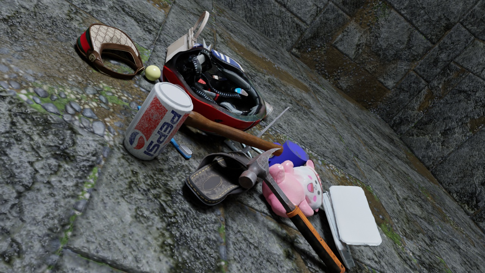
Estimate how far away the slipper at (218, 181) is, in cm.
73.5
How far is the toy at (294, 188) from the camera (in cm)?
85.2
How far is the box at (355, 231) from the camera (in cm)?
85.0
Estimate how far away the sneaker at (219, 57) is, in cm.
119.0
